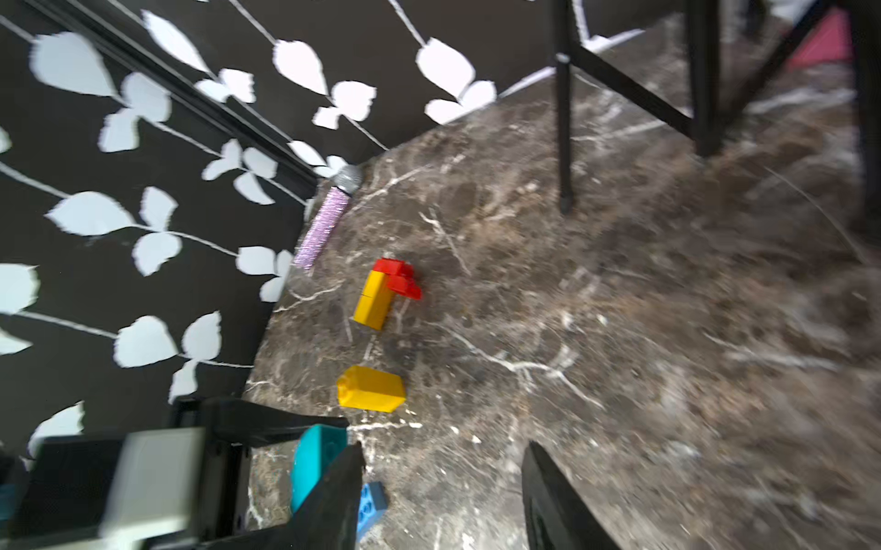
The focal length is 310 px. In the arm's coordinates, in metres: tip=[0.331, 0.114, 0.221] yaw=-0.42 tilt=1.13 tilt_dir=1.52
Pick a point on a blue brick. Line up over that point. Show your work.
Blue brick: pixel (371, 508)
Where the gripper would land: (607, 473)
Offset right in the picture: about -0.249 m
Offset up in the picture: about -0.031 m
Picture right, in the arm's axes = (cos(yaw), sin(yaw)) = (cos(-0.42), sin(-0.42)) = (0.913, -0.408)
Picture up, in the arm's axes = (-sin(yaw), cos(yaw)) = (0.408, 0.913)
Move = offset right * picture right + offset up * picture up = -0.249 * (0.913, -0.408) + (-0.031) * (0.408, 0.913) = (-0.240, 0.073) m
Goal = tip + move = (0.331, 0.114) + (-0.240, 0.073) = (0.091, 0.187) m
Length of the move = sqrt((-0.240)^2 + 0.073^2) = 0.251 m
Lined up to begin with (within 0.02 m)? 0.251 >= 0.02, so no
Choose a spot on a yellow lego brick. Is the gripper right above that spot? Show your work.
Yellow lego brick: pixel (371, 390)
Where the gripper would land: (607, 473)
Offset right in the picture: about -0.217 m
Offset up in the picture: about 0.077 m
Picture right, in the arm's axes = (cos(yaw), sin(yaw)) = (cos(-0.42), sin(-0.42)) = (0.913, -0.408)
Picture up, in the arm's axes = (-sin(yaw), cos(yaw)) = (0.408, 0.913)
Move = offset right * picture right + offset up * picture up = -0.217 * (0.913, -0.408) + 0.077 * (0.408, 0.913) = (-0.167, 0.159) m
Goal = tip + move = (0.331, 0.114) + (-0.167, 0.159) = (0.164, 0.273) m
Length of the move = sqrt((-0.167)^2 + 0.159^2) = 0.231 m
Lined up (within 0.02 m)? 0.231 >= 0.02, so no
